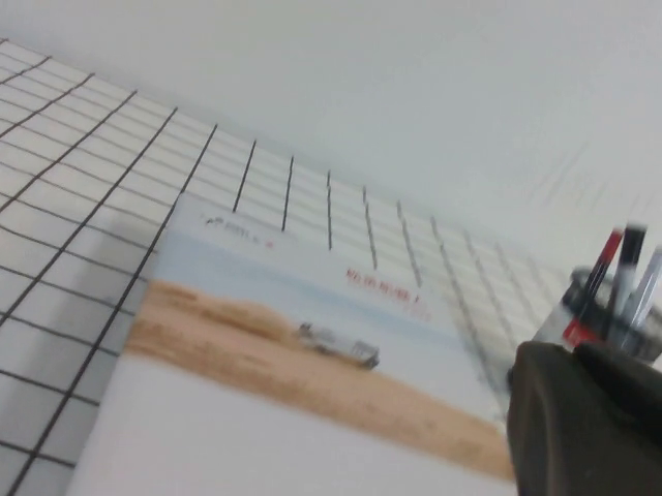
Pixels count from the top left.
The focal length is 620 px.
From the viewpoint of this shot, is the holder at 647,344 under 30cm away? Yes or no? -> no
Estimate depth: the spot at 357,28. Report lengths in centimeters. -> about 71.6cm
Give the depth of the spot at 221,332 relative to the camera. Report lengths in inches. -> about 12.7in
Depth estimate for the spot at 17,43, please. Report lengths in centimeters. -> about 73.2cm
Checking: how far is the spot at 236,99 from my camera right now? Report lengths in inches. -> about 29.9in
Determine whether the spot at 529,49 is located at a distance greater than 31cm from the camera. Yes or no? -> yes
